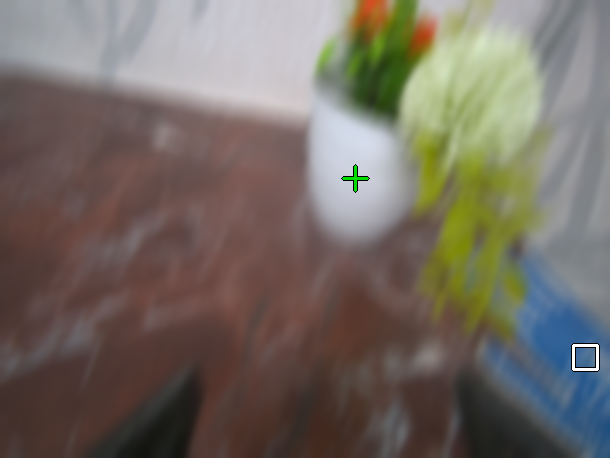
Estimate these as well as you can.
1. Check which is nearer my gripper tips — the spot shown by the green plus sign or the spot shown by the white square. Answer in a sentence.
I'd say the spot shown by the green plus sign.
